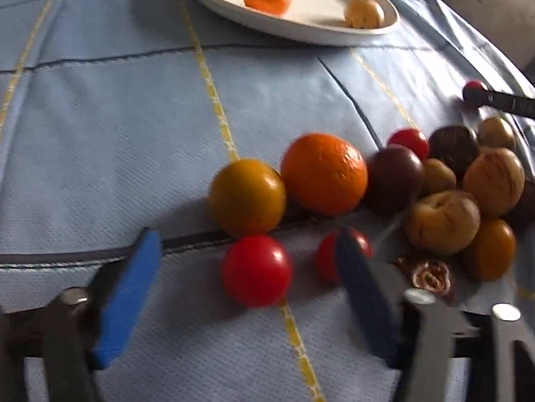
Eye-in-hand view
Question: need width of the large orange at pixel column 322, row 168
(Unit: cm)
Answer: 4.5 cm or so.

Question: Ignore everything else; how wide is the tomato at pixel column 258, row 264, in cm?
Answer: Something like 2.9 cm.

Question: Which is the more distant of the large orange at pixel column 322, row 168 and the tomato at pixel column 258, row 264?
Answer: The large orange is farther.

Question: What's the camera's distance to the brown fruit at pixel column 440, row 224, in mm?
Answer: Maybe 142 mm.

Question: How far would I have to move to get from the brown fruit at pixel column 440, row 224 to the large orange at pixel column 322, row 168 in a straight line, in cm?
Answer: Just about 7.2 cm.

